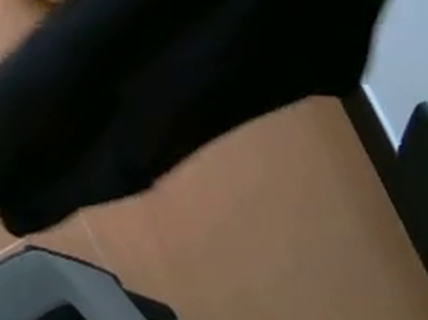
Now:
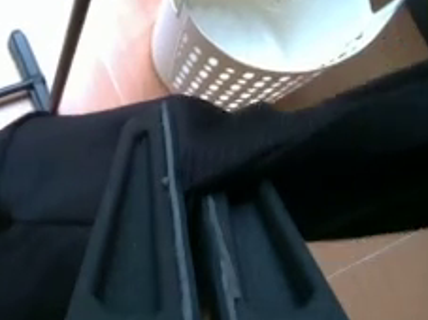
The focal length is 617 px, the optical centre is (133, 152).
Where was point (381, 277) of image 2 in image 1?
[220, 150]
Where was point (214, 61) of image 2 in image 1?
out of view
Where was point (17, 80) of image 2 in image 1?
out of view
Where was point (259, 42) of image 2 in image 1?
out of view
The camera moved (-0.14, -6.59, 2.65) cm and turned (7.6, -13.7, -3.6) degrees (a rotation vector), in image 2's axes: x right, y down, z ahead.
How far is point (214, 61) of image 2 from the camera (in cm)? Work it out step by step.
Same point in image 1: out of view, so can't triangulate
Depth by eye ~ 109.3 cm
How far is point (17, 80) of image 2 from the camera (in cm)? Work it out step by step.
Same point in image 1: out of view, so can't triangulate
Depth by eye ~ 129.6 cm
